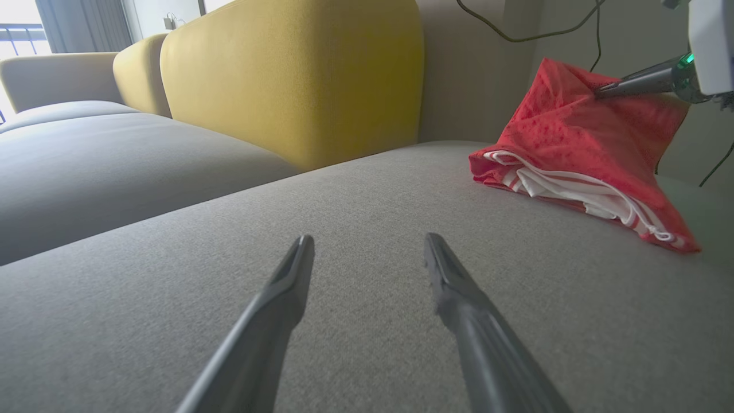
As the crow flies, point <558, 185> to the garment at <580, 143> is 4.3 centimetres.
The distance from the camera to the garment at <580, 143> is 24.5 centimetres.
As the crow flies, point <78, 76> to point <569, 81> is 252.6 centimetres.
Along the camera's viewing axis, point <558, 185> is 24.5 centimetres out.
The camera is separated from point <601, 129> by 25.2 centimetres.
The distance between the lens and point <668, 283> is 17.4 centimetres.
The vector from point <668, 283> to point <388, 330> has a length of 19.4 centimetres.
